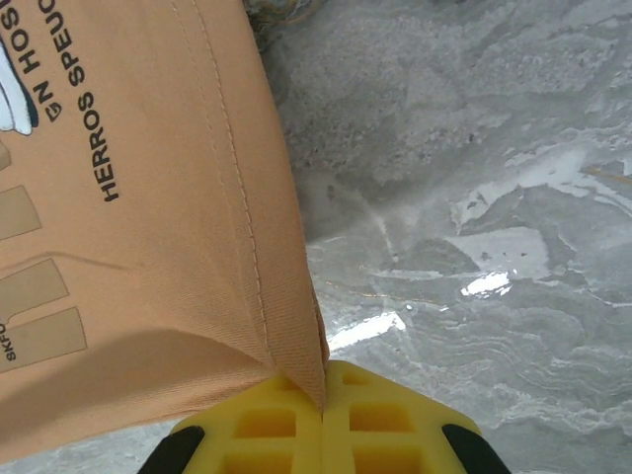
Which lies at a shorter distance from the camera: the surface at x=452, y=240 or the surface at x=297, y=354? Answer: the surface at x=297, y=354
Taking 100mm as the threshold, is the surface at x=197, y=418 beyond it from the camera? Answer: no
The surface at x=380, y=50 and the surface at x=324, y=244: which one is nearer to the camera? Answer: the surface at x=380, y=50
